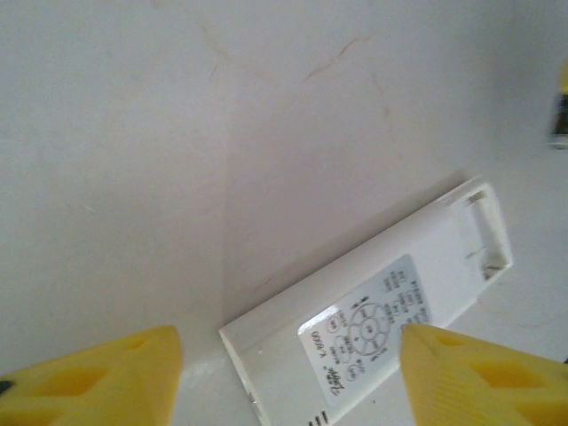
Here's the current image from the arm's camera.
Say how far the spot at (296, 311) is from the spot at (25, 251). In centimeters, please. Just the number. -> 8.8
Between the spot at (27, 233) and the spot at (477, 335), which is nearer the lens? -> spot at (27, 233)
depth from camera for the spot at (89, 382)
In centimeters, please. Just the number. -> 7.2
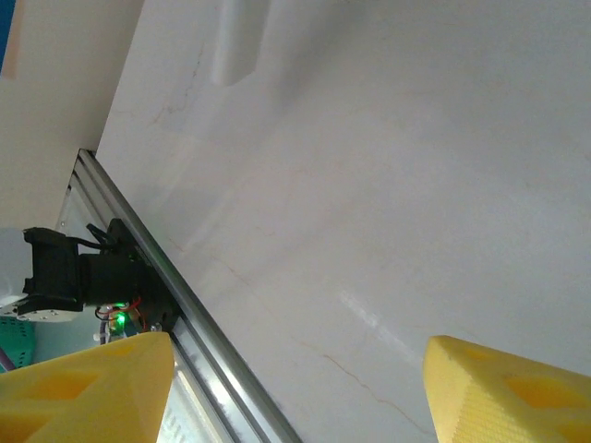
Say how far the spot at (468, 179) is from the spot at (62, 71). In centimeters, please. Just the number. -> 61.3
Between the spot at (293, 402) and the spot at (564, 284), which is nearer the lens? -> spot at (564, 284)
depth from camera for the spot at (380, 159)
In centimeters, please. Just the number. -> 24.8
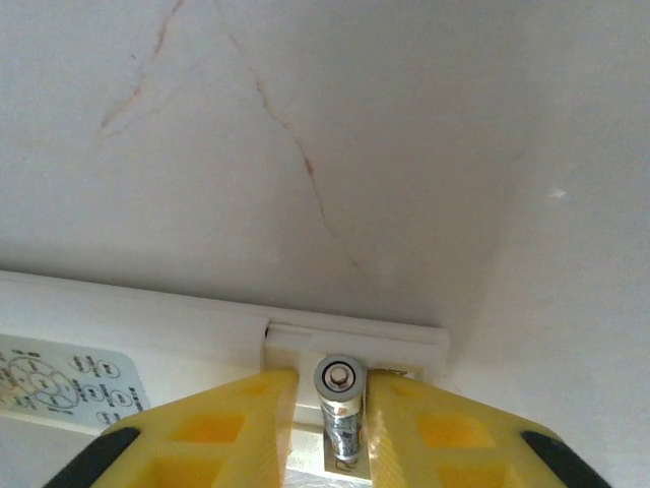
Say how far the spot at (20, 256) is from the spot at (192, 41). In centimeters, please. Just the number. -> 8.2
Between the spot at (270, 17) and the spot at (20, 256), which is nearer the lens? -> spot at (270, 17)
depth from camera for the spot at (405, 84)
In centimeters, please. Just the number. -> 6.4
